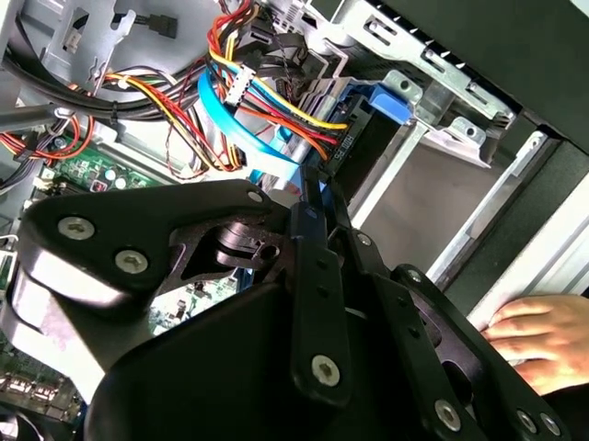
viewer distance to the spot at pixel (459, 40): 12.8 cm.
the spot at pixel (172, 32) range from camera: 26.8 cm.
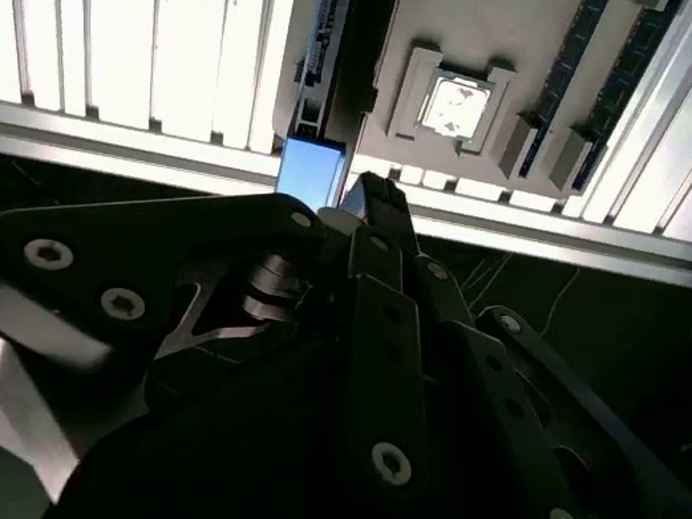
viewer distance to the spot at pixel (296, 171): 18.0 cm.
the spot at pixel (101, 280) range from camera: 7.3 cm.
